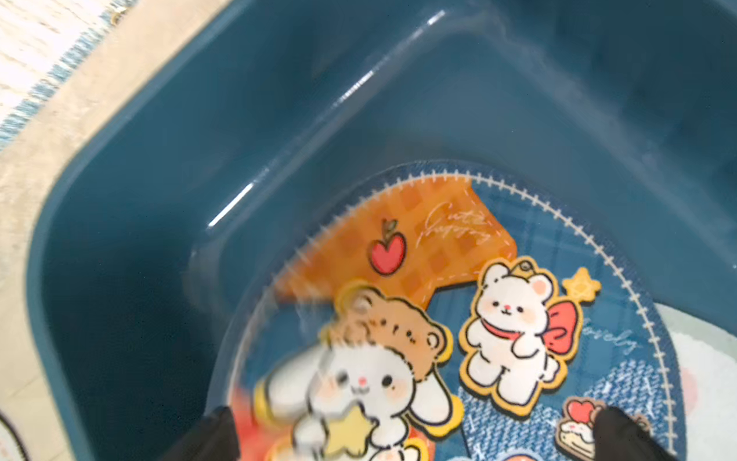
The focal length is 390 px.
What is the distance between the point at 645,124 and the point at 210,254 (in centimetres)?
22.4

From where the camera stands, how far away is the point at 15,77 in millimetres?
303

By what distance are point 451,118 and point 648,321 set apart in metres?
0.123

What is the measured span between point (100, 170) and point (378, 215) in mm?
116

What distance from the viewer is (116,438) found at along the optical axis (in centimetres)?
15.9

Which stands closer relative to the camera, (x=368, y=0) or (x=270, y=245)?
(x=368, y=0)

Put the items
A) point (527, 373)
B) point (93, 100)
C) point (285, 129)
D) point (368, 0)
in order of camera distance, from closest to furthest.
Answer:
point (527, 373)
point (368, 0)
point (285, 129)
point (93, 100)

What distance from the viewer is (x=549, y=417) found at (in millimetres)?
153

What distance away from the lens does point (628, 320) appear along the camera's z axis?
0.495ft

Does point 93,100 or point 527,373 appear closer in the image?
point 527,373

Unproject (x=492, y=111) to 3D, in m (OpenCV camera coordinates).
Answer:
(0.063, -0.056, 0.189)

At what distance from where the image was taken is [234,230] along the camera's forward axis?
0.225m

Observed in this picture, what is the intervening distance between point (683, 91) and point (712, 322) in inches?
3.47

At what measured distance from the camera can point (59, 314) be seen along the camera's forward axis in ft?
0.560

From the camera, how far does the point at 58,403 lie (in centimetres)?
15.7

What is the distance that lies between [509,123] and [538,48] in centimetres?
3.8

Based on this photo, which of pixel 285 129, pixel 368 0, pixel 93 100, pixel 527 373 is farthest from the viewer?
pixel 93 100

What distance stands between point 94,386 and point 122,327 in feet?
0.096

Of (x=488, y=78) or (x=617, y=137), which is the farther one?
(x=488, y=78)

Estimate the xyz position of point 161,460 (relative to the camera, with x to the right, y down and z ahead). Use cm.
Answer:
(-3.9, 4.1, 8.3)

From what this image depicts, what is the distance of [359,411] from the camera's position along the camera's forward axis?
0.583ft

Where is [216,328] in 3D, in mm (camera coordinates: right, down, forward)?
(-78, 47, 220)

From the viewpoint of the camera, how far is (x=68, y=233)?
176 mm
